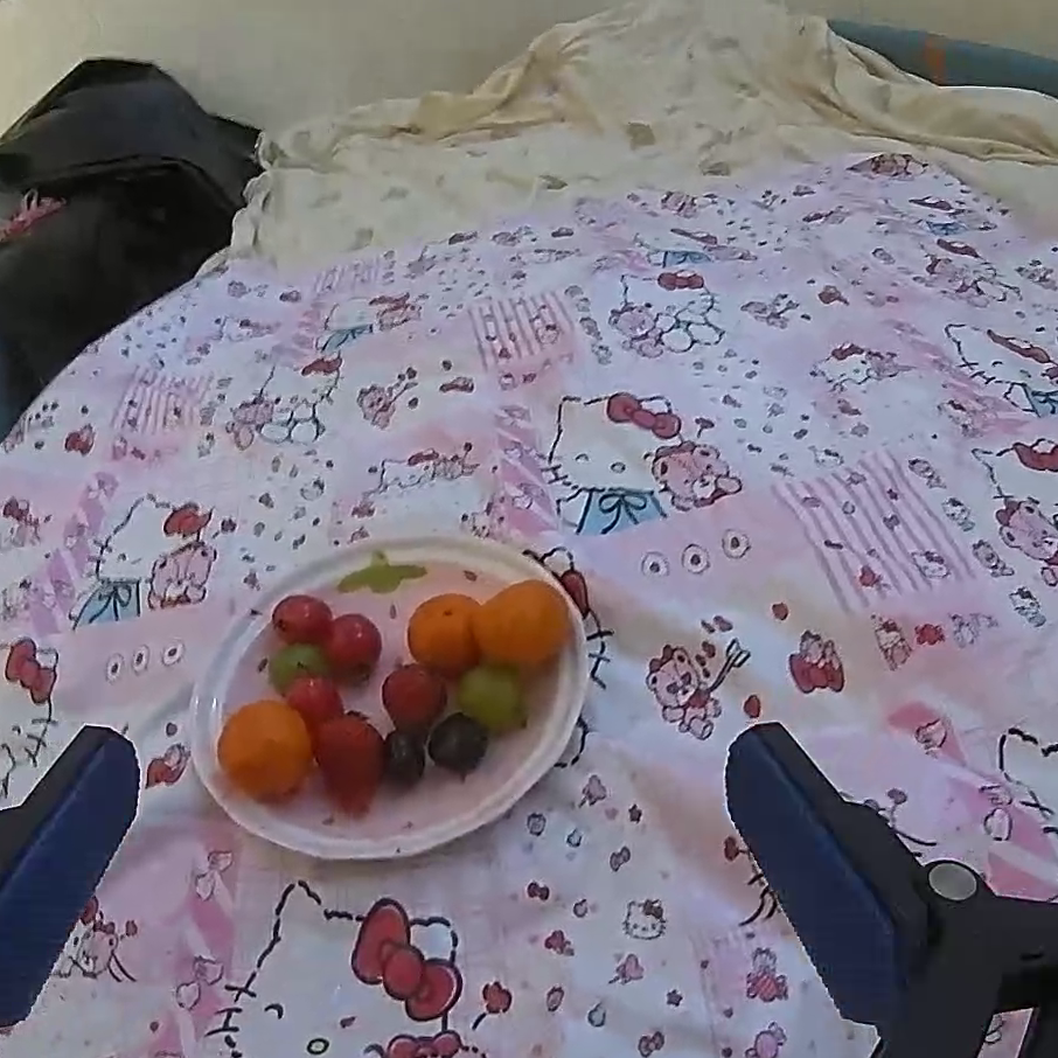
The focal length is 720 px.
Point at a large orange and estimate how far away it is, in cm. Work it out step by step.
Position in the image: (521, 627)
Edges: (478, 642), (566, 611)
Apparent size = √((566 - 478)² + (642 - 611)²) = 93 px
True size ≈ 4.3 cm
Depth = focal length × true size / apparent size = 720 × 4.3 / 93 = 33.3 cm
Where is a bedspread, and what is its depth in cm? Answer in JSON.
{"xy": [853, 459], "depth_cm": 36.1}
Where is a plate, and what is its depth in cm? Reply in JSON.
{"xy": [444, 807], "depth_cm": 29.7}
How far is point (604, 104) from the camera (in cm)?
113.8
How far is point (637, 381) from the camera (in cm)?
48.3
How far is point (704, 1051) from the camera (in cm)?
17.9
